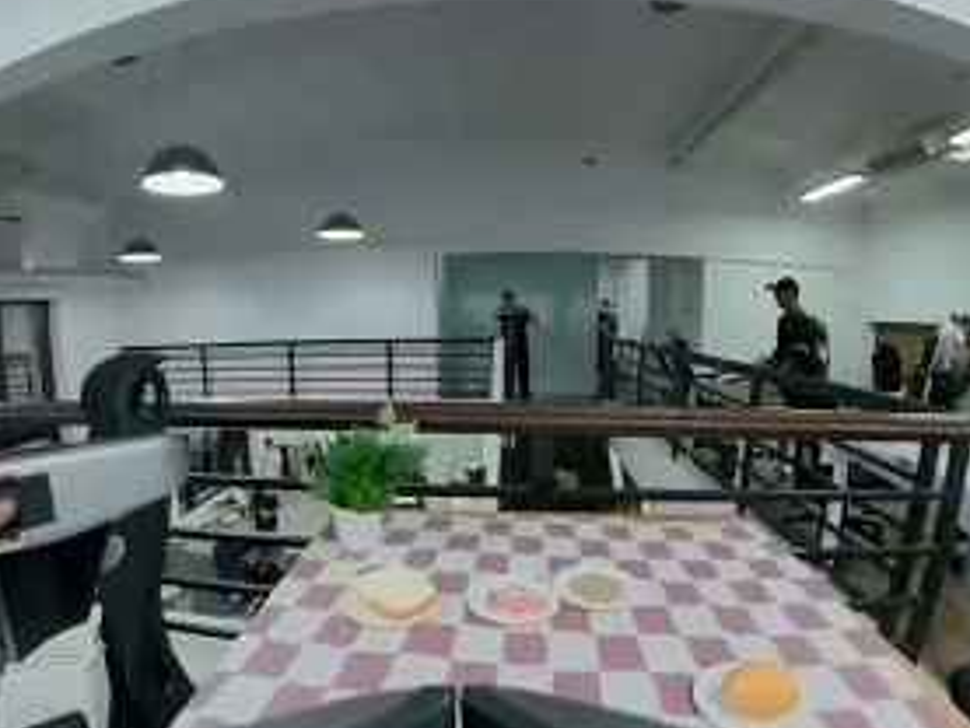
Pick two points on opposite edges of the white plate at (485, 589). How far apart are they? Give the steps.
Real size ≈ 15.3 cm
Edges: (467, 600), (558, 600)
Apparent size = 558 - 467 = 91 px
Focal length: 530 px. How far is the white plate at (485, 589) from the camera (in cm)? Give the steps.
Distance = focal length · real size / apparent size = 530 · 15.3 / 91 = 89.1 cm
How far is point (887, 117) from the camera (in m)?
3.355
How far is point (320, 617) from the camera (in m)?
0.799
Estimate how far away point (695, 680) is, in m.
0.631
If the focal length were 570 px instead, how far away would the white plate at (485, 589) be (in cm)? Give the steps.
Distance = focal length · real size / apparent size = 570 · 15.3 / 91 = 95.8 cm
